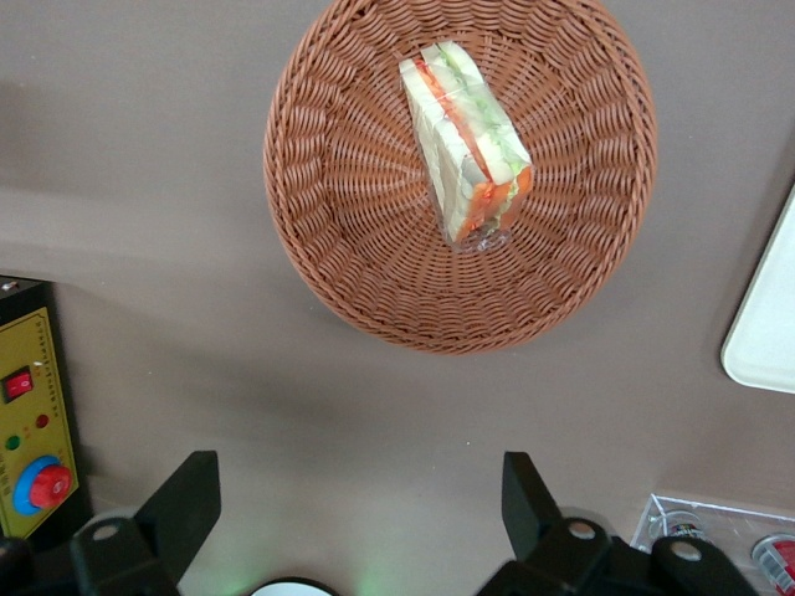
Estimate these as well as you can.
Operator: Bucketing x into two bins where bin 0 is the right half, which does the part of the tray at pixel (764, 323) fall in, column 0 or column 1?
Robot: column 0
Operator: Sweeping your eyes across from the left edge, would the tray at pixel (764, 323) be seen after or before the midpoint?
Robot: after
